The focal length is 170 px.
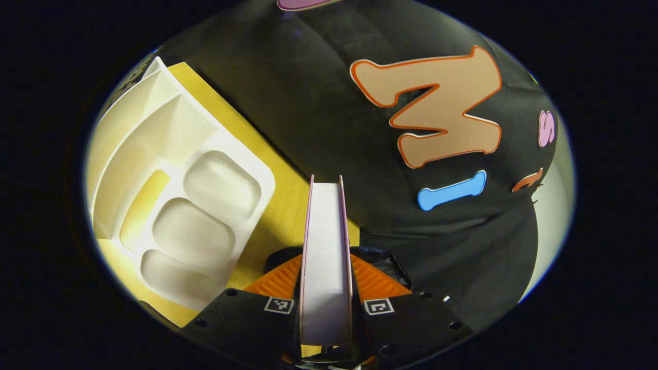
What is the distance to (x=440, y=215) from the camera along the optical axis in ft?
2.053

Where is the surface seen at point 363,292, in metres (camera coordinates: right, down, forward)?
(0.021, 0.074, 0.080)

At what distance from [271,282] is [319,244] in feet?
0.162

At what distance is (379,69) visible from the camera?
7.60 inches

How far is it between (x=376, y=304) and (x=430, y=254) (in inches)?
35.79

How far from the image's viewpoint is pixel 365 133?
0.325m

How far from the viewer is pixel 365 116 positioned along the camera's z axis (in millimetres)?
287

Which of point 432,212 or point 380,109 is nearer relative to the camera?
point 380,109

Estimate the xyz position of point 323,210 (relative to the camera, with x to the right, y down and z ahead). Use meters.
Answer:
(-0.005, 0.025, 0.145)

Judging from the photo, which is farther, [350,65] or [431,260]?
[431,260]

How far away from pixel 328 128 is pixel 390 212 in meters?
0.470

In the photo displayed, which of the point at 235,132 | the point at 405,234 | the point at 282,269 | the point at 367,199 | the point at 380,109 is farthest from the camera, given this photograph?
the point at 405,234

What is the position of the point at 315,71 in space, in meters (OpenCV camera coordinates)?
(-0.022, -0.223, 0.222)

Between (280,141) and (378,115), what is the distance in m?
0.258

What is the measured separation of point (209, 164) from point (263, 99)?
8.70 inches

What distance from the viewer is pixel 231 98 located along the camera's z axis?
0.299 meters

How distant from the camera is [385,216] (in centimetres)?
65.9

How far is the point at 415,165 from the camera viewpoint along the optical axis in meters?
0.383

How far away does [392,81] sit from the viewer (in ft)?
0.686

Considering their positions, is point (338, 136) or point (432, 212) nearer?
point (338, 136)

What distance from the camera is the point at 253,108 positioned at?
1.048 feet

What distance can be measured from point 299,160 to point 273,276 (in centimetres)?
39.7

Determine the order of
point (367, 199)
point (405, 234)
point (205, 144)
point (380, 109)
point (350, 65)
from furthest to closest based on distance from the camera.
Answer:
point (405, 234) > point (367, 199) > point (380, 109) > point (350, 65) > point (205, 144)
